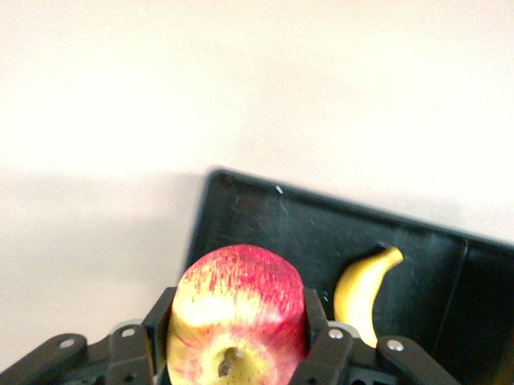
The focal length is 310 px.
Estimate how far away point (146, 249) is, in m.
0.37
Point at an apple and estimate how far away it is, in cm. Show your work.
Position in the image: (238, 332)
Endpoints: (171, 314), (305, 314)
Span in the image = 305 - 171 = 134 px
Physical span ≈ 5.7 cm
Depth = focal length * physical span / span in the image = 310 * 5.7 / 134 = 13.2 cm
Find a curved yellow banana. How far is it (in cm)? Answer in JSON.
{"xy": [359, 284], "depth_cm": 33.6}
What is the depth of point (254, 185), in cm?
35.8
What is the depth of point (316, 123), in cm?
35.5
